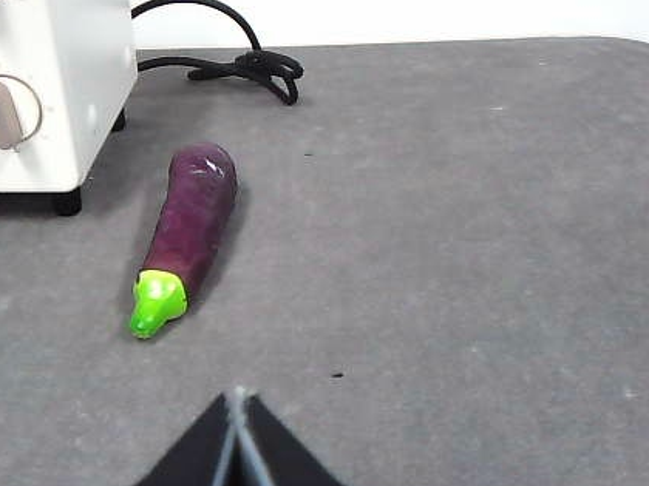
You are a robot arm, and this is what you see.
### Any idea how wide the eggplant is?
1.4 in

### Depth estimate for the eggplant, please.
14.8 in

